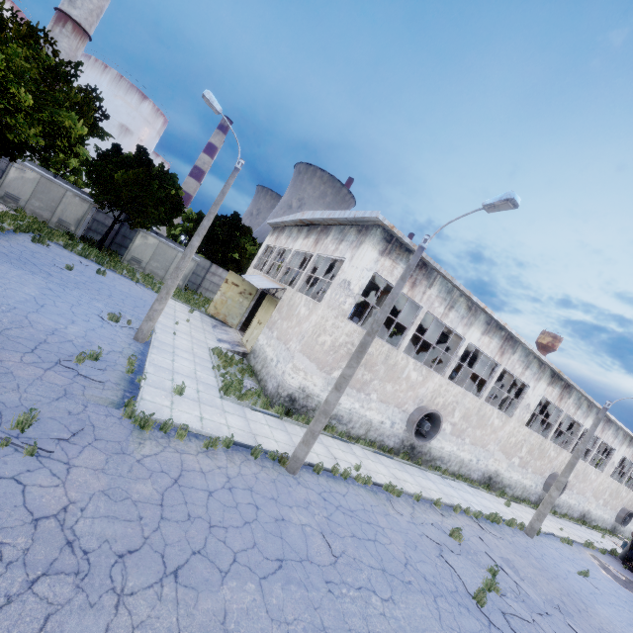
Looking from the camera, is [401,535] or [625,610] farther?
[625,610]

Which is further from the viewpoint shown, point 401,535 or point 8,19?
point 8,19

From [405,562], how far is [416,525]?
2.87 metres

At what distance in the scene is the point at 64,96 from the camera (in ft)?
51.2

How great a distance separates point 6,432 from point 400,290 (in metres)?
10.2

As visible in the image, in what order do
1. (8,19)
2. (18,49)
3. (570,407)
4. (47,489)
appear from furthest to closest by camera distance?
(570,407)
(8,19)
(18,49)
(47,489)

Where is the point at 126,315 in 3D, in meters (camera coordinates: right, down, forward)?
(-9.56, -0.07, 15.89)

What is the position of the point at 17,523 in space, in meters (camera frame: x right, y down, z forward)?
(-4.51, 3.13, 4.77)

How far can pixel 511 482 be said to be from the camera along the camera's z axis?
80.5 ft

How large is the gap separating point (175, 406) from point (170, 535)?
16.2ft

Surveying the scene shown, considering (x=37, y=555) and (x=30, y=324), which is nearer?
(x=37, y=555)

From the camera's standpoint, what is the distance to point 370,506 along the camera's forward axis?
36.8 ft

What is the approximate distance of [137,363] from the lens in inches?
462

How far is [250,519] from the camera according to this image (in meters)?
7.47

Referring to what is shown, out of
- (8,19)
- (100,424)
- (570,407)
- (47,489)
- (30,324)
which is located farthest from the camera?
(570,407)

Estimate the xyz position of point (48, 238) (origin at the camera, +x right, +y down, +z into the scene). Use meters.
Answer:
(-17.87, -5.19, 21.14)

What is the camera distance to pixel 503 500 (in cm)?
2275

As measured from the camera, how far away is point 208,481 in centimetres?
791

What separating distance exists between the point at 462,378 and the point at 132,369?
46358mm

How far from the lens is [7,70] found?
475 inches

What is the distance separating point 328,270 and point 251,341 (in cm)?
1583

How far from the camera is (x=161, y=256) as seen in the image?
28516mm

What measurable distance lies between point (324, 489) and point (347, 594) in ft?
12.2
